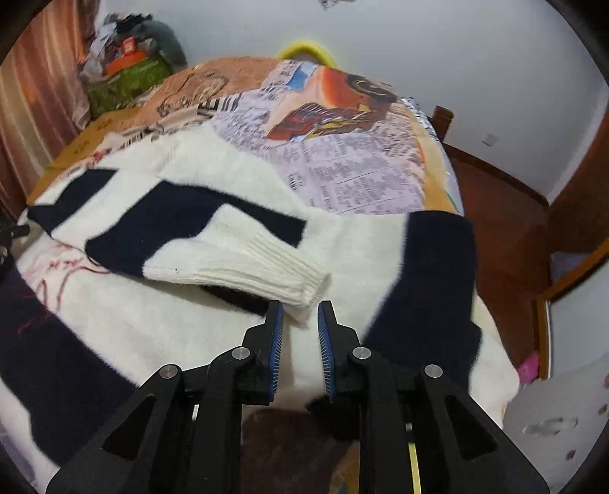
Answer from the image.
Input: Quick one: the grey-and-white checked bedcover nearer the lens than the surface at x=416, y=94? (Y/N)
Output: Not found
